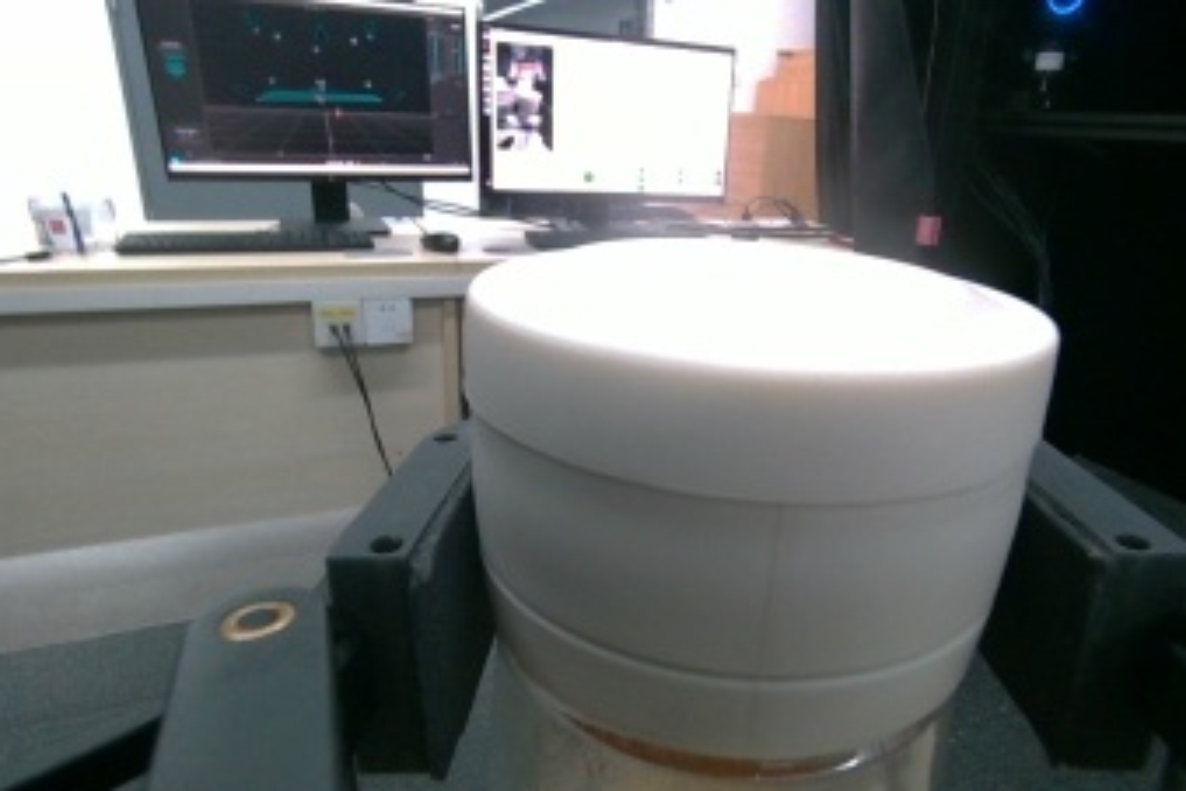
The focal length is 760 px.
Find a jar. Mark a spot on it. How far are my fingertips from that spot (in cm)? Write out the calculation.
Where the fingertips would meet: pixel (715, 472), depth ~ 11.4 cm
Jar: pixel (757, 435), depth ~ 5.7 cm
Ahead = object depth - fingertip depth = 5.7 - 11.4 = -5.7 cm
Right of the fingertips ~ -0.2 cm
Down from the fingertips ~ -0.6 cm
Total distance = sqrt(ahead**2 + right**2 + down**2) = sqrt((-5.7)**2 + (-0.2)**2 + (-0.6)**2) = 5.7 cm
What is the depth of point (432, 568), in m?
0.072
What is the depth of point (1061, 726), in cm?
7.6
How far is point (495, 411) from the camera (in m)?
0.068
